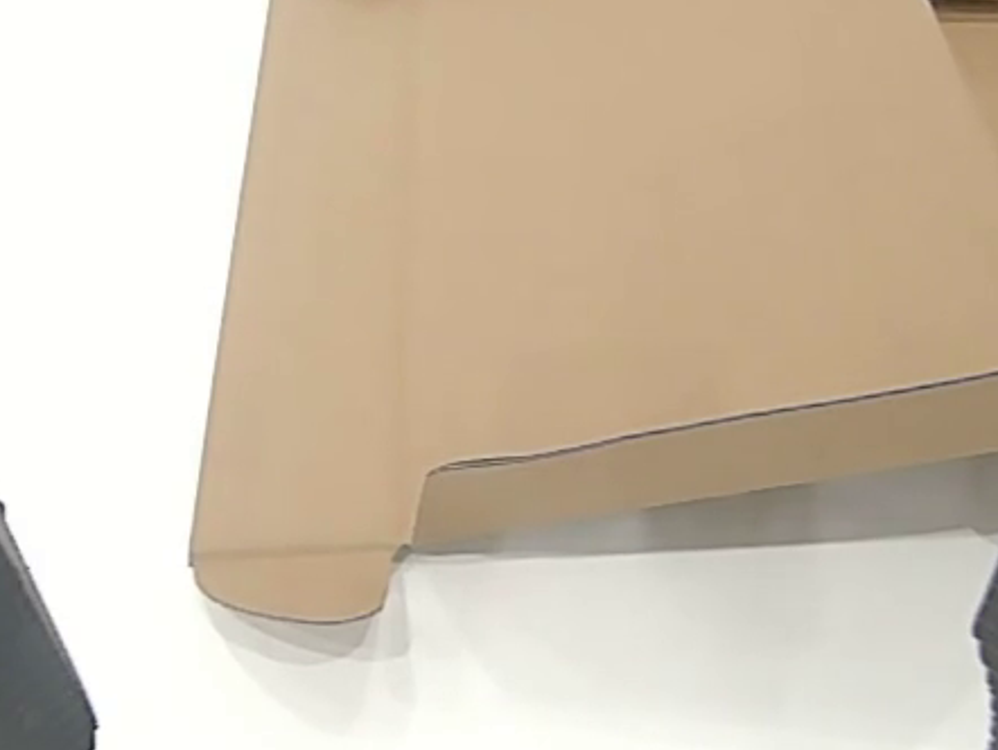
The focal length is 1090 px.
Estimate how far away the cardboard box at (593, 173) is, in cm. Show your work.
Physical span ≈ 26.7 cm
Endpoints: (230, 264), (957, 83)
Span in pixels = √((957 - 230)² + (264 - 83)²) = 749 px
Distance from the camera = focal length × physical span / span in pixels = 1090 × 26.7 / 749 = 38.9 cm
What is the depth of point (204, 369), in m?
0.373
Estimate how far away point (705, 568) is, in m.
0.337
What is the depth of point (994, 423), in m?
0.285
